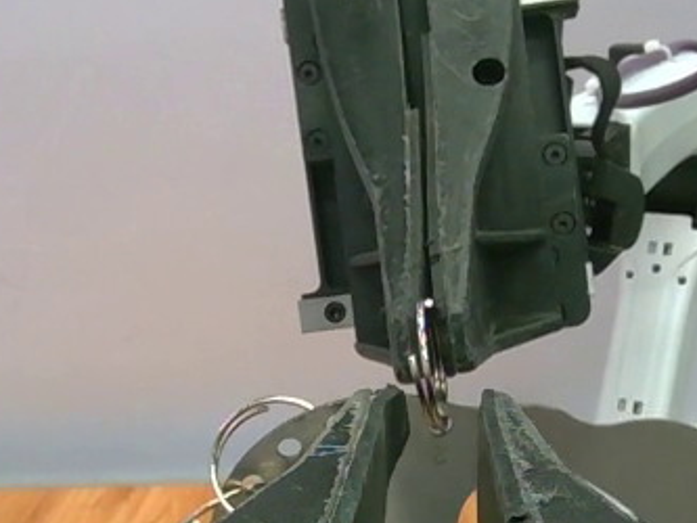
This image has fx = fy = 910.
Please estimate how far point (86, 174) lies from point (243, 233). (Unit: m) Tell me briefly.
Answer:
About 0.155 m apart.
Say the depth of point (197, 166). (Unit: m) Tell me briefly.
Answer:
0.855 m from the camera.
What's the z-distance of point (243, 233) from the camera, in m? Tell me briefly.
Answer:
Somewhere near 0.875 m.
